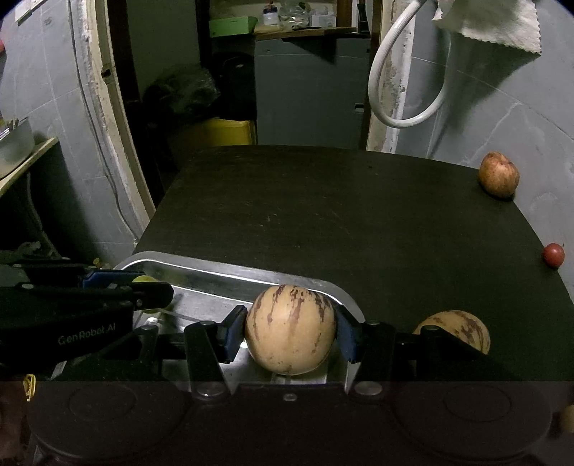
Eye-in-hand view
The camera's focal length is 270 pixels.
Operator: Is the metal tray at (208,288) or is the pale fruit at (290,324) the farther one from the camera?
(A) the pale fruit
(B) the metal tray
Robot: B
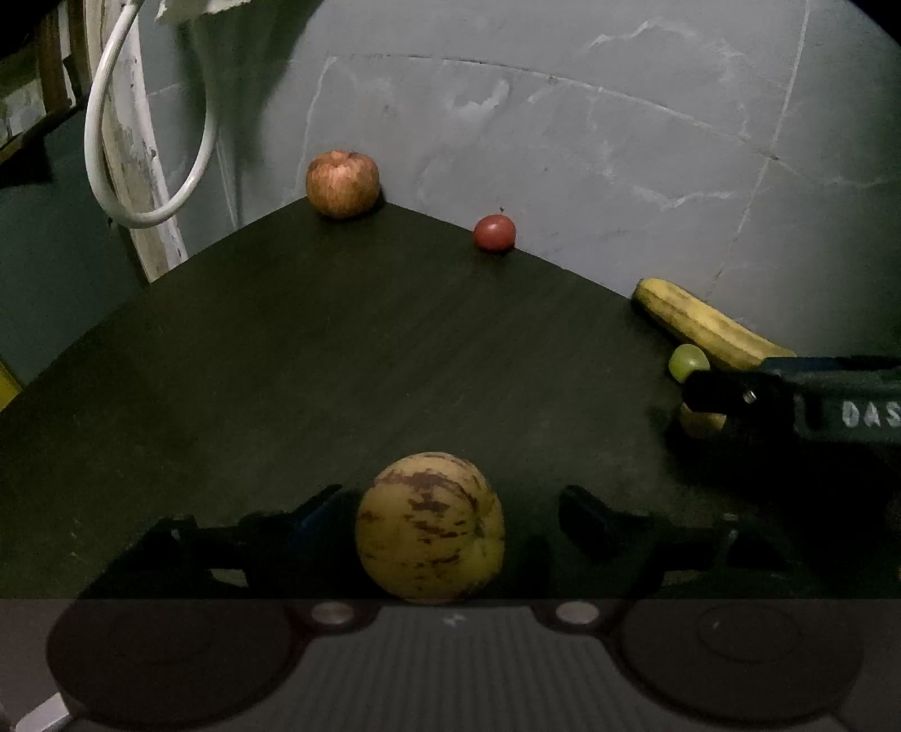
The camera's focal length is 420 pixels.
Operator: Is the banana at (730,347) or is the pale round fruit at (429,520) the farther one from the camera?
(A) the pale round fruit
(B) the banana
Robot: B
